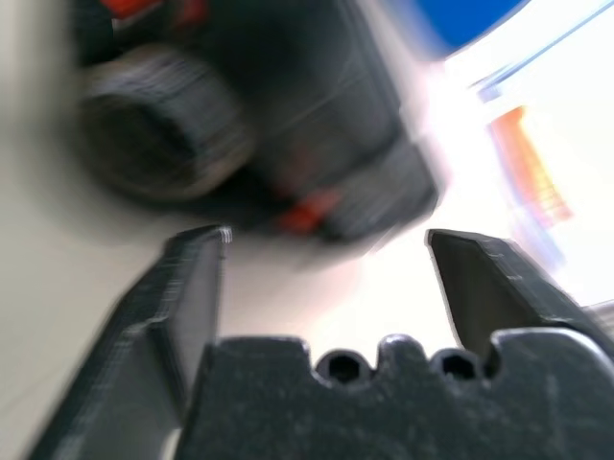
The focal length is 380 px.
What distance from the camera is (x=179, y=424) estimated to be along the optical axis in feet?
0.235

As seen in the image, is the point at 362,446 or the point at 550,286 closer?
the point at 362,446

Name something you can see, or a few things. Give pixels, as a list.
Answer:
- blurred case [240,126]

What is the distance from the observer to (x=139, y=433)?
0.198 feet

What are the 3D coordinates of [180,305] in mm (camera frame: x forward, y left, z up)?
(64, 21, -13)

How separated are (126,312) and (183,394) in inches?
0.73

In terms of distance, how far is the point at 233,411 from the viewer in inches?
1.85

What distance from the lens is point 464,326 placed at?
86mm

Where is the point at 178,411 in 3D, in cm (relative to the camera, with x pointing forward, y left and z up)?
(7.0, 2.3, -3.4)

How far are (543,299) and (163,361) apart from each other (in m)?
0.063

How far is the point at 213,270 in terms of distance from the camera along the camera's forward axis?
87mm

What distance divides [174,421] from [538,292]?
0.223 feet

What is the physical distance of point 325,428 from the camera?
45mm

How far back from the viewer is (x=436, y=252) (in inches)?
3.89

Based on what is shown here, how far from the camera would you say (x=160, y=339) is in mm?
61

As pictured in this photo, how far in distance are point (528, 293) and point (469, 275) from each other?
0.063 ft
